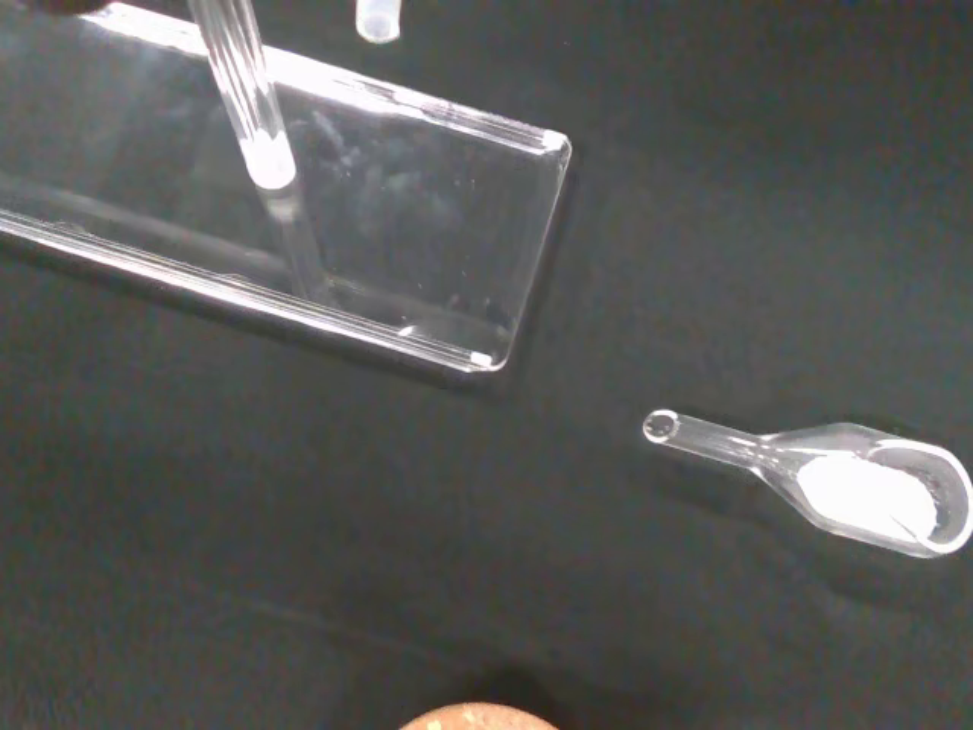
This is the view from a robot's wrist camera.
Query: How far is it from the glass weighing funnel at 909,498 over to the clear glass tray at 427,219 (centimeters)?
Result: Just about 18.8 cm.
